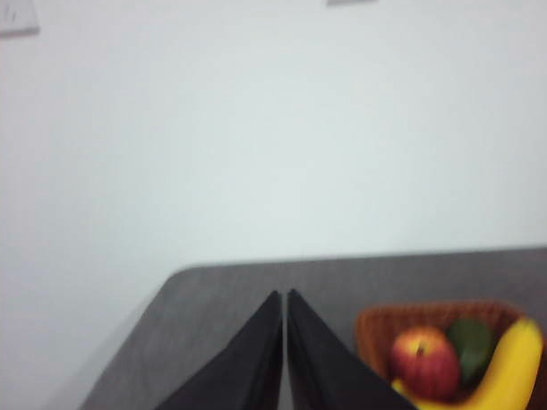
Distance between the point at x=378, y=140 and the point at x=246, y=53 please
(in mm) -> about 268 millimetres
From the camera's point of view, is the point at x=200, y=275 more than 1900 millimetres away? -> no
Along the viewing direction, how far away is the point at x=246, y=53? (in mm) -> about 666 millimetres
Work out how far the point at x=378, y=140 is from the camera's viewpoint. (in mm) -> about 709 millimetres
